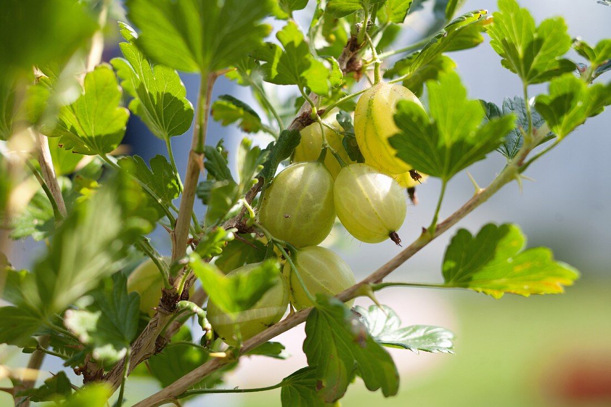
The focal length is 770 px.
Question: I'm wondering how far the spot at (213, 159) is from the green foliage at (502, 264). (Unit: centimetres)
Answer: 7.5

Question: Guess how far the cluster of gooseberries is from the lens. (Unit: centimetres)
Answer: 20.3

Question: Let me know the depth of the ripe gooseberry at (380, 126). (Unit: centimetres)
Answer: 19.6

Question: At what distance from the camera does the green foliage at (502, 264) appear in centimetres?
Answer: 17.3

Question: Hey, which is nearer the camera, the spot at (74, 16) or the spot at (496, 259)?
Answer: spot at (74, 16)

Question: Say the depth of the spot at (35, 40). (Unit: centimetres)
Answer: 12.4

